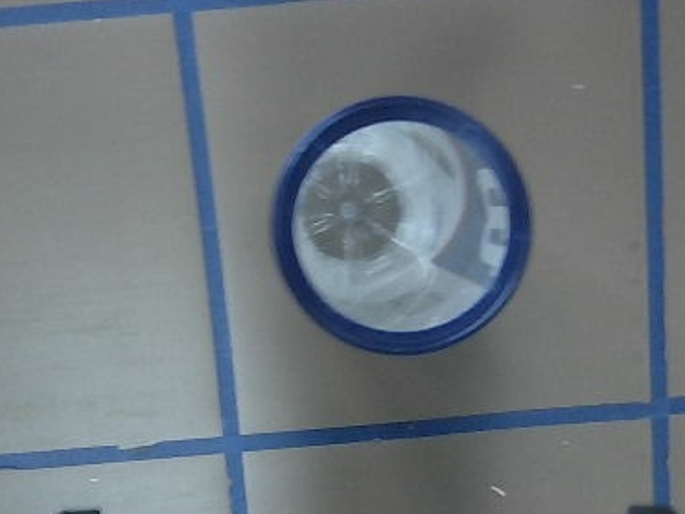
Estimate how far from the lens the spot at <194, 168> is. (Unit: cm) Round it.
46

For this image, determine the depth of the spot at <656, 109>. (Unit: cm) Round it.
47

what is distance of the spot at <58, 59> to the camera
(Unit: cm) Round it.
45

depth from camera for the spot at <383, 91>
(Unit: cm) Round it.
46

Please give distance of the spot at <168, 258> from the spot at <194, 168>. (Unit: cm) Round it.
5

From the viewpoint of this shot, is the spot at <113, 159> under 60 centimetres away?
Yes

